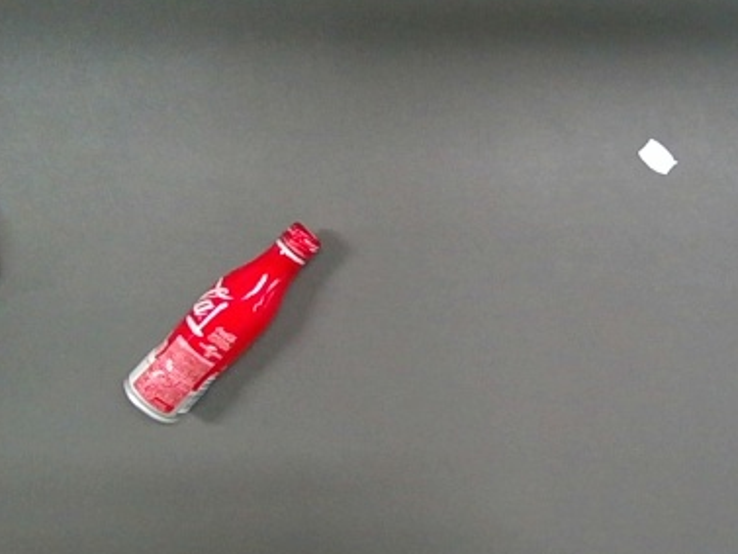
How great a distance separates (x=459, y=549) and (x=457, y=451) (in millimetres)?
80

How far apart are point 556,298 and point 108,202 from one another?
1.127 feet

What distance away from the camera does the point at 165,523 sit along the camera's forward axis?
2.069 feet

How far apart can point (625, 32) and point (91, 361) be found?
1.547 feet

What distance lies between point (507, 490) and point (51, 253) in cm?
39.0

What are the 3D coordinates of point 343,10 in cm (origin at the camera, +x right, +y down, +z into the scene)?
(-1.7, -19.4, 58.5)

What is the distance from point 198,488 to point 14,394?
156 millimetres

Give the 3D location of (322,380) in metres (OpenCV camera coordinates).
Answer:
(-0.036, 0.080, 0.605)

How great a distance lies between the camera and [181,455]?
0.623 m

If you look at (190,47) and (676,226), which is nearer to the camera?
(676,226)

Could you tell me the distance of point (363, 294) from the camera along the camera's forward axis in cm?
59.7

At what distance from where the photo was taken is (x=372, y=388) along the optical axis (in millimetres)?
602

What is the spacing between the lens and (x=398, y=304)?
0.595 m

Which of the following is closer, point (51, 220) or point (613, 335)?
point (613, 335)

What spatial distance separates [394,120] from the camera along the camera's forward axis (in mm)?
586

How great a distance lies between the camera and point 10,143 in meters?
0.622

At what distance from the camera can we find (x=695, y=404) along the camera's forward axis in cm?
57.0

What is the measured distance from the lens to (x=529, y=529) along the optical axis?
0.594m

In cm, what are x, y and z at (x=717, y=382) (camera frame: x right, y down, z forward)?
(26.7, 8.1, 56.6)

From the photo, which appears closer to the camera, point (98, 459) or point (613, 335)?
point (613, 335)

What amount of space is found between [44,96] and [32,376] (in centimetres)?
21.0
